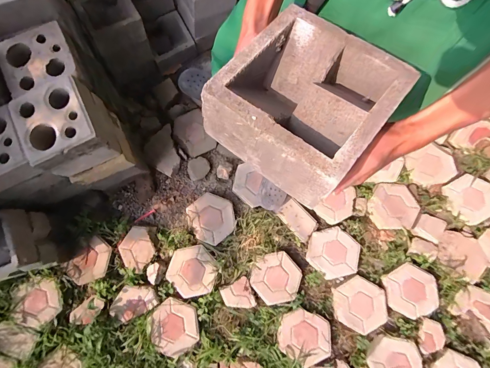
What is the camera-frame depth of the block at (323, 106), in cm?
38.0
